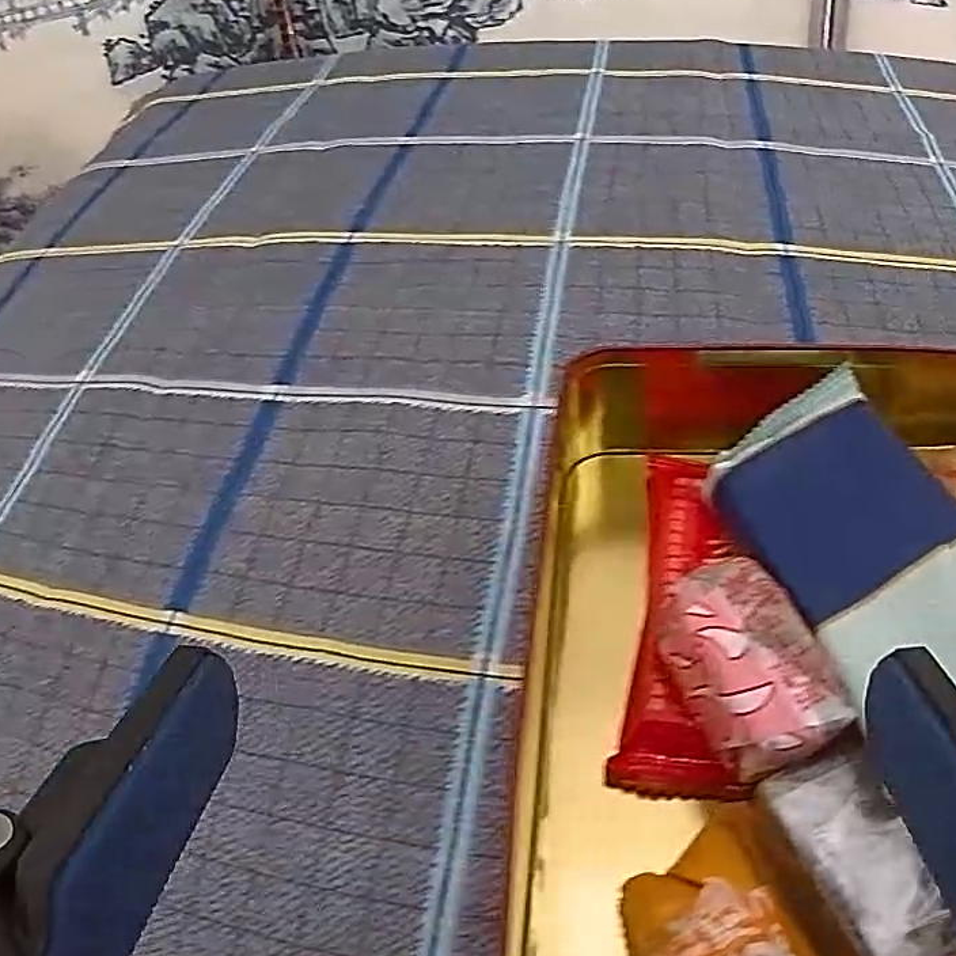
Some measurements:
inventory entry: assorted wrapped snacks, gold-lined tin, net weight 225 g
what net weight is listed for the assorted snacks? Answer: 225 g
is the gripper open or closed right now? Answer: the gripper is open.
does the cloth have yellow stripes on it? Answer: yes, it has yellow stripes running across it.
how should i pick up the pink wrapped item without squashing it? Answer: grip it gently by the sides
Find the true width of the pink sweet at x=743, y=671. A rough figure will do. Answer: 0.03 meters
